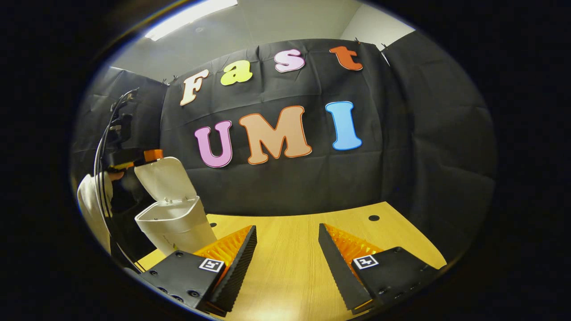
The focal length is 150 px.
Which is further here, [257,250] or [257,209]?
[257,209]

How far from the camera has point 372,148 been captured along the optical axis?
633 mm

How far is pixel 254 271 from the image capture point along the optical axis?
0.340 meters

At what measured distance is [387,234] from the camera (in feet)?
1.242

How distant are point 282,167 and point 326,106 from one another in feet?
1.379

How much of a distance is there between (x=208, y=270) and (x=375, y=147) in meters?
0.803

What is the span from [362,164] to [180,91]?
1.438 m

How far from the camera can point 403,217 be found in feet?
1.386

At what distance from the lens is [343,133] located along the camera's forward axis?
65.1cm

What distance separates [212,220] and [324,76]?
111.6 cm

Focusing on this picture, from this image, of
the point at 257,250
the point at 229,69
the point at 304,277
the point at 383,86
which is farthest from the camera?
the point at 229,69

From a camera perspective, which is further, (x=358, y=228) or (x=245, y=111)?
(x=245, y=111)

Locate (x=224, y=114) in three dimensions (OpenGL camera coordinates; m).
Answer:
(-0.338, 0.397, -0.745)

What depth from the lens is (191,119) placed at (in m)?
0.794

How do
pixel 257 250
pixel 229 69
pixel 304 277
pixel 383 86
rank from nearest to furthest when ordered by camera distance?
1. pixel 304 277
2. pixel 257 250
3. pixel 383 86
4. pixel 229 69

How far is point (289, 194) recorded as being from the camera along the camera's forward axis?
747mm

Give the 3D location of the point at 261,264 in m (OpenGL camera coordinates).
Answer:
(-0.065, -0.320, -0.373)

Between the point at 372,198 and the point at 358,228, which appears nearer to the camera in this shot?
the point at 358,228

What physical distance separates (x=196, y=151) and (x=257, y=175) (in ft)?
1.514

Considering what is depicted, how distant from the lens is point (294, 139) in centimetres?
69.6

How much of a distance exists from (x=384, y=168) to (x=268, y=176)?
2.033ft

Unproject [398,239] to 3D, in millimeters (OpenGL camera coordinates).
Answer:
(392, -249, -329)

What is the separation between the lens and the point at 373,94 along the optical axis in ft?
1.912
